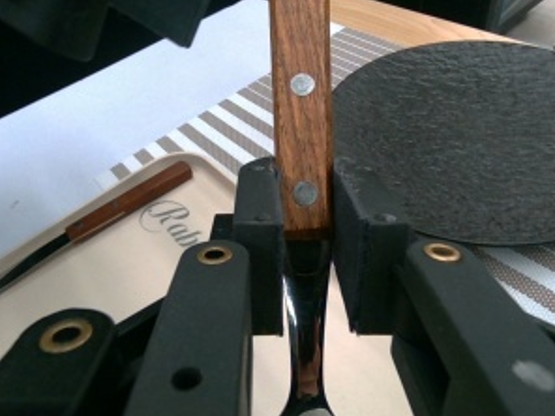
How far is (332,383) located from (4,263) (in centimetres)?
23.0

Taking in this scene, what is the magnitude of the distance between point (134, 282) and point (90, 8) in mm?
192

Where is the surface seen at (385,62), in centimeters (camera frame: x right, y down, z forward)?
(9.0, -12.1, 33.9)

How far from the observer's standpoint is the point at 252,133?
342 mm

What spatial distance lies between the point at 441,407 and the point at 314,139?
0.055 metres

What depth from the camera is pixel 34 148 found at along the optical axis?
14.85 inches

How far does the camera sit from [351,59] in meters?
0.395

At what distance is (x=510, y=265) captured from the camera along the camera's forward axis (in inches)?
8.97

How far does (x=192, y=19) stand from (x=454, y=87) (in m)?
0.238

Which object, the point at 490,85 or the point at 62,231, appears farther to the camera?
the point at 490,85

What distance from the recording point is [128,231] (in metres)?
0.287

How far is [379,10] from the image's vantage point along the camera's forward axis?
50.0 centimetres

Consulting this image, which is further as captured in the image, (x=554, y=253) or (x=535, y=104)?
(x=535, y=104)

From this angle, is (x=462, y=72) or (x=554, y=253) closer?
(x=554, y=253)

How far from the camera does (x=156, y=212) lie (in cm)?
29.5

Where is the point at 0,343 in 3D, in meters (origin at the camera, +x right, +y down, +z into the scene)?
(-0.166, 0.082, 0.244)

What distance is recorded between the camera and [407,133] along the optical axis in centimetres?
29.7

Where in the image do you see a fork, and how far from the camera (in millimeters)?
(300, 98), 88 millimeters
